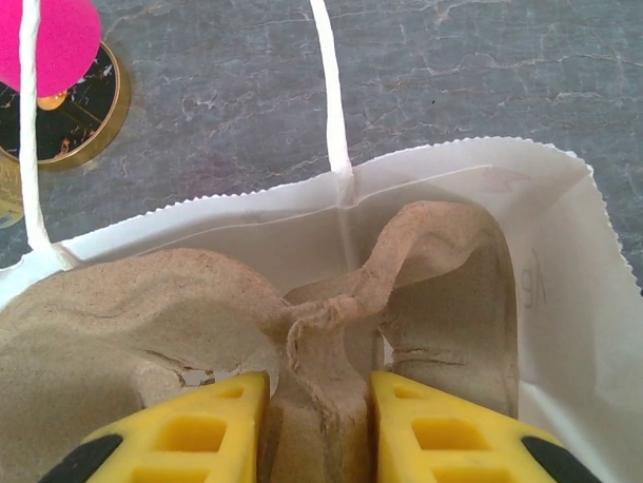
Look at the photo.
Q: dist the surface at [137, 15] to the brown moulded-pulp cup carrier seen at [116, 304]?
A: 47.5 centimetres.
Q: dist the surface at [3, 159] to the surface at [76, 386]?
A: 39.6 centimetres.
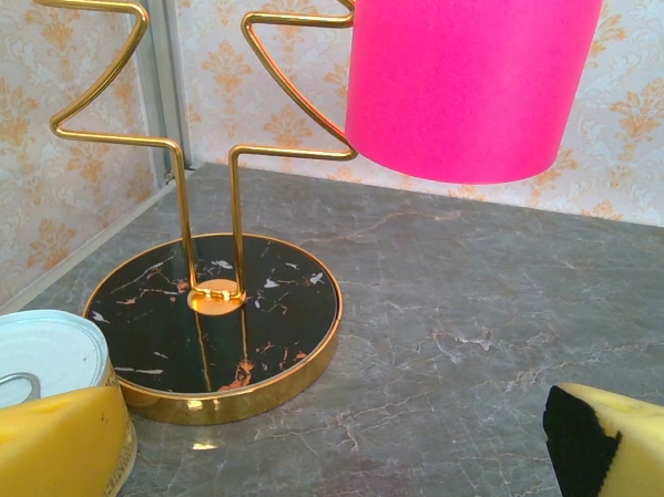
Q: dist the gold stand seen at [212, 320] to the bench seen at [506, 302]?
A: 20.4 centimetres.
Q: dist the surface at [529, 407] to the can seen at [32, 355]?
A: 24.0 centimetres.
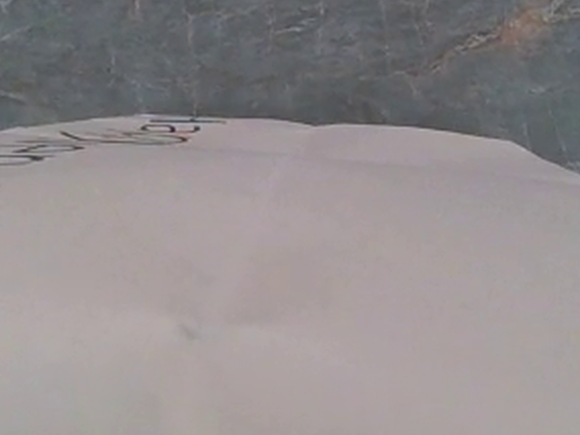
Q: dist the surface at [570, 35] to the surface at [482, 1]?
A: 3.0 centimetres.
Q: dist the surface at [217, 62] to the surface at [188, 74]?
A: 1.0 centimetres.
